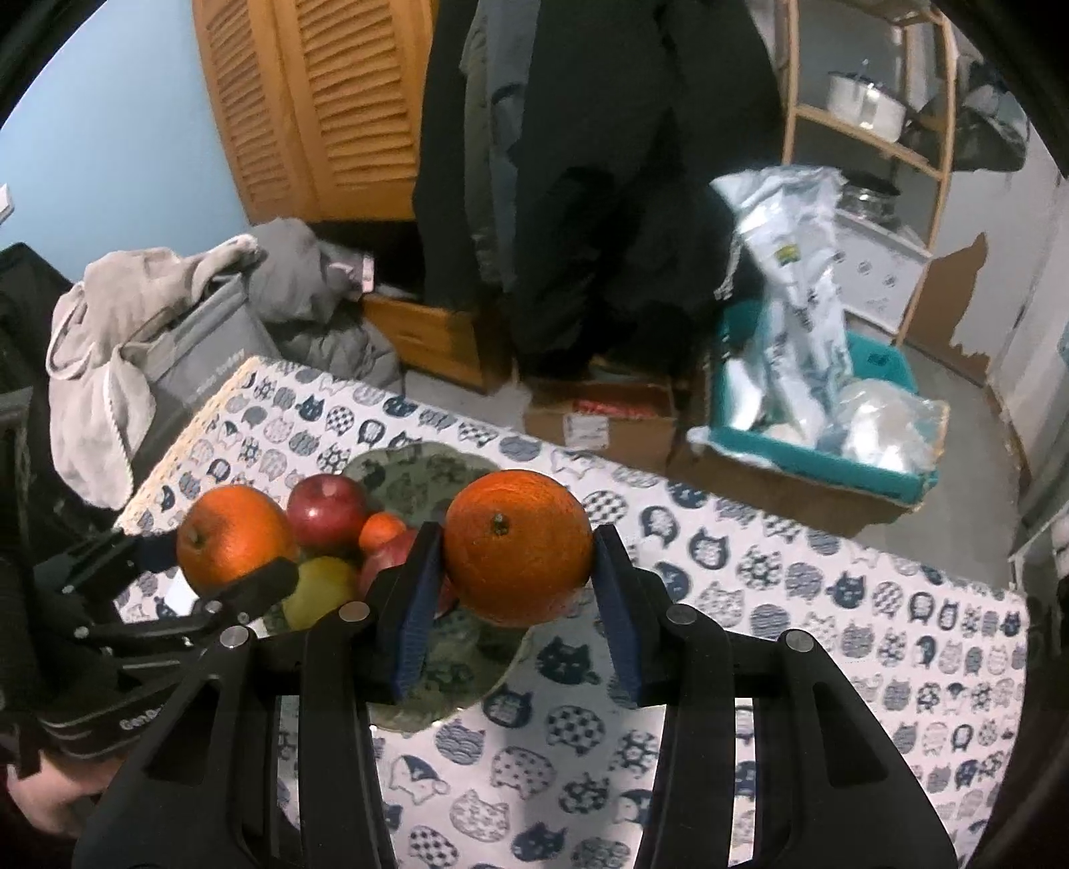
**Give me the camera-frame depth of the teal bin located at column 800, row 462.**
That's 399 mm.

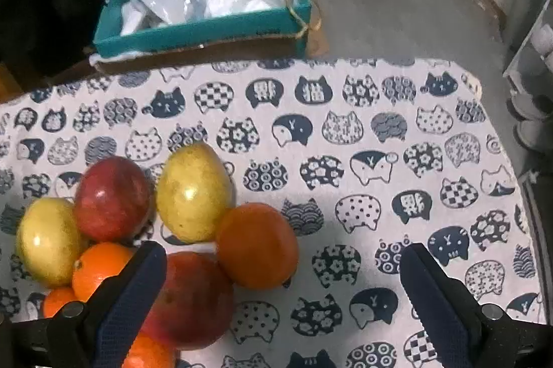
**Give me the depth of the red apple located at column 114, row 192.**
That's 211 mm.

